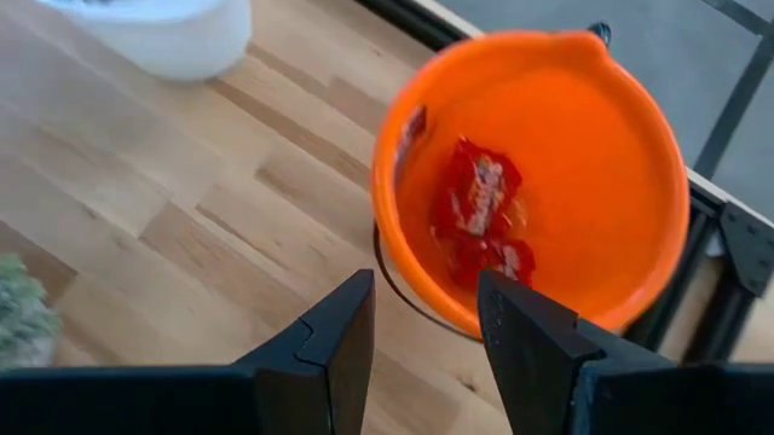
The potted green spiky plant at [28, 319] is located 264 mm from the end effector's fingertips.
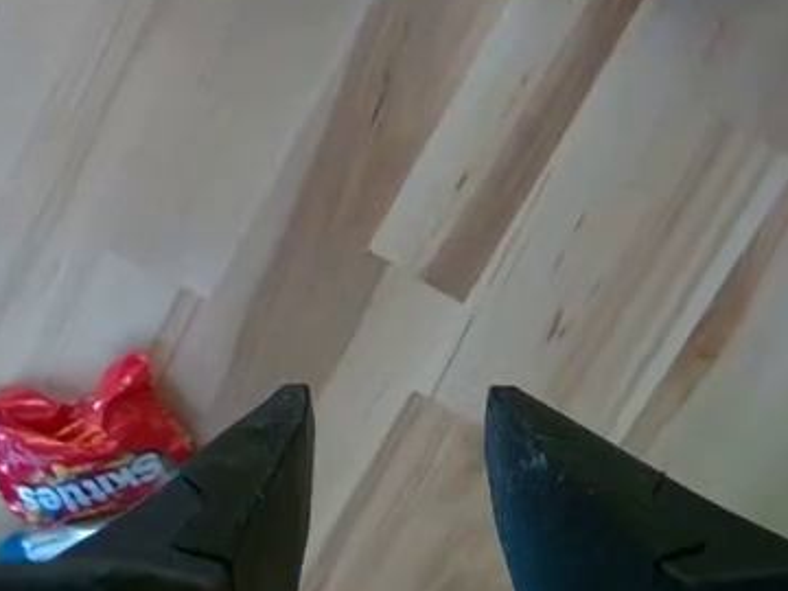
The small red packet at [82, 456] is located 188 mm from the end effector's fingertips.
